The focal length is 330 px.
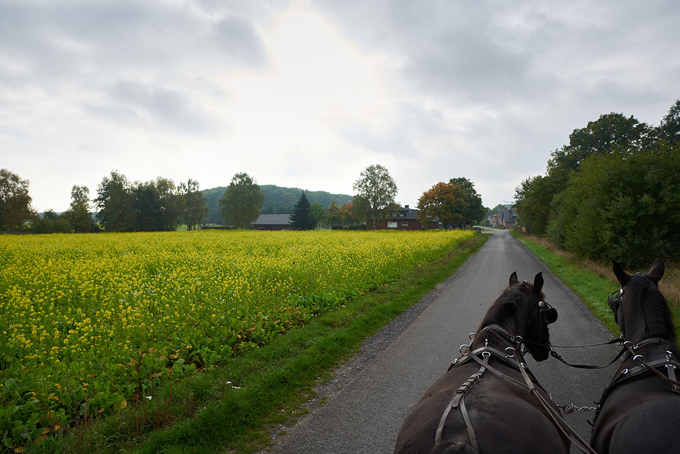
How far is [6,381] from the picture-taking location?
14.4 ft

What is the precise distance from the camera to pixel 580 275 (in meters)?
15.3

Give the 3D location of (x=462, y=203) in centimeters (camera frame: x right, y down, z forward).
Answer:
(2468, -461, 6739)

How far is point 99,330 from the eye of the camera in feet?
21.2

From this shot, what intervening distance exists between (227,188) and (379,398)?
3025 inches

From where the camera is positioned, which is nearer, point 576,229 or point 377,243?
point 576,229

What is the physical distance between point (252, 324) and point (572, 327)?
25.1 feet

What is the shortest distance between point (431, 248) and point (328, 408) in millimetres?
19020

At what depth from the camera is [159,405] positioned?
420cm

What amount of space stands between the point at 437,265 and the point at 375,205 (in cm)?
5640

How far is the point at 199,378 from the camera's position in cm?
493

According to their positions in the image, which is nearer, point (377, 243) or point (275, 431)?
point (275, 431)

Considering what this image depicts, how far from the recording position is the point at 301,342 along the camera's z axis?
675 centimetres

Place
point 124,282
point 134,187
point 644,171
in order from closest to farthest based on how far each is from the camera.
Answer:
point 124,282, point 644,171, point 134,187

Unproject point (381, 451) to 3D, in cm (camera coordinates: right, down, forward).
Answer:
(45, 247, 371)

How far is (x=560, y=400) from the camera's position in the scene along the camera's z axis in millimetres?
4780

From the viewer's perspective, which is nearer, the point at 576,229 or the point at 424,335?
the point at 424,335

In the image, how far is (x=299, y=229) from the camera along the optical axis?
250 ft

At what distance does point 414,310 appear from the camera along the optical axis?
9.81 metres

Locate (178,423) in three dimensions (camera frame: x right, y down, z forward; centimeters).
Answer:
(-192, 233, 394)

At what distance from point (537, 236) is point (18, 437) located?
49.5m

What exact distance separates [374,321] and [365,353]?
1.88 meters

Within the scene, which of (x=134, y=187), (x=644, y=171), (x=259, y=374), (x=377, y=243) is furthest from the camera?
(x=134, y=187)
